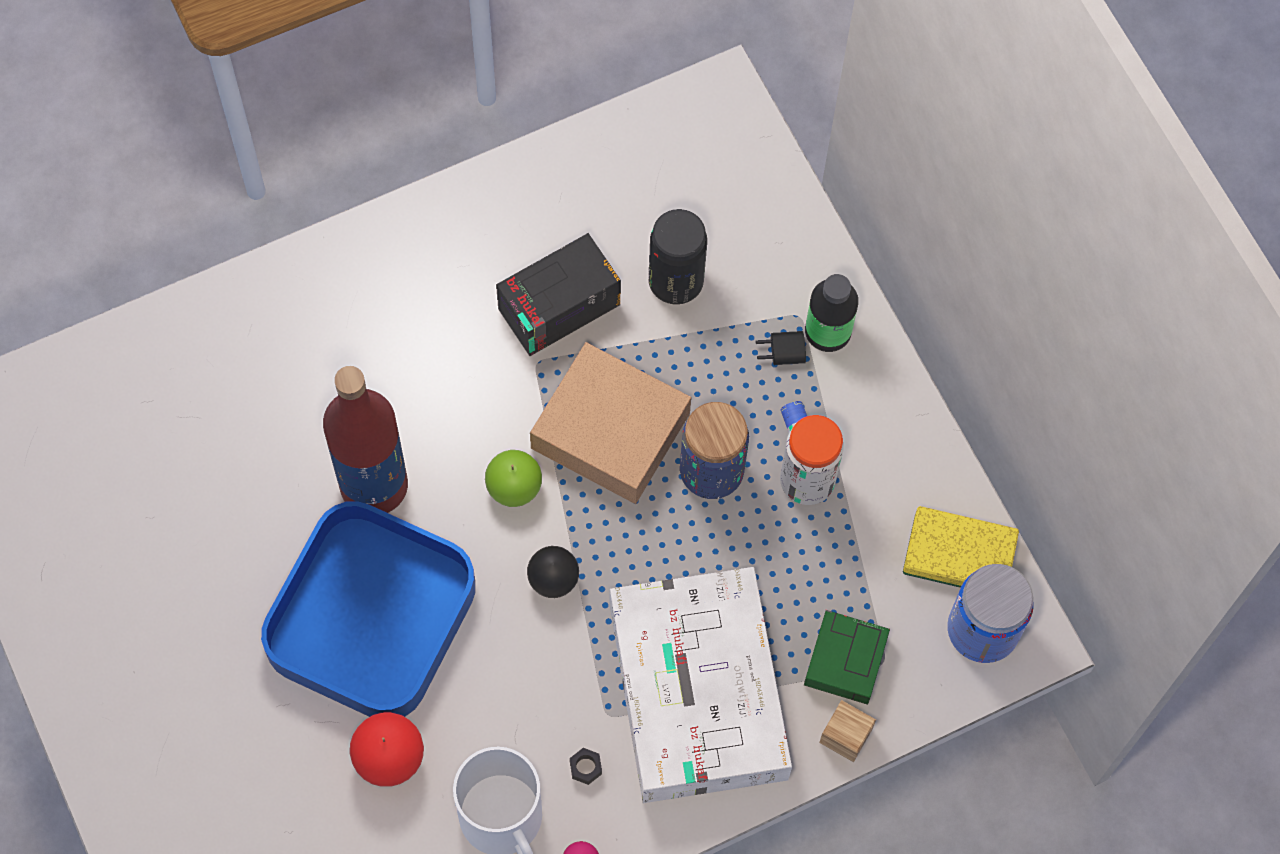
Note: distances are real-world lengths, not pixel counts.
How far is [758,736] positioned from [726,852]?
86.7cm

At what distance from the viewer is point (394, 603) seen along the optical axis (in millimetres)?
2792

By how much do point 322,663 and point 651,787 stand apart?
387mm

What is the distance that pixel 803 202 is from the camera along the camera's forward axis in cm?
298.1

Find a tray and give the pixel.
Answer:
(369, 610)

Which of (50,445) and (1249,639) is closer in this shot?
(50,445)

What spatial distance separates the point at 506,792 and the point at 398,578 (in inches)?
10.51

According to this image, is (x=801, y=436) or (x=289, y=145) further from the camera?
(x=289, y=145)

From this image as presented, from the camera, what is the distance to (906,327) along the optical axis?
11.422 ft

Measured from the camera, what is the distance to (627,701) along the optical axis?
2.721 m

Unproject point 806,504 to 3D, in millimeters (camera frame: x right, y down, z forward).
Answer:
(184, 86, 2836)

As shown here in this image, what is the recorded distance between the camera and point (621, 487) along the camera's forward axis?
2.815m

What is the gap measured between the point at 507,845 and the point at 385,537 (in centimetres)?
38.0

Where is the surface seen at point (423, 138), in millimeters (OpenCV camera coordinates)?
(-329, -439, 3908)

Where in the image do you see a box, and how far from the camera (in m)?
(846,657), 2.749 m

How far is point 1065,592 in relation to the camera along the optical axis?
10.871 feet

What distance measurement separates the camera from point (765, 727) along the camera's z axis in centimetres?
268.9

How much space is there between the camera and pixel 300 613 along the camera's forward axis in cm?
278.6

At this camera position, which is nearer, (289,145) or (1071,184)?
(1071,184)
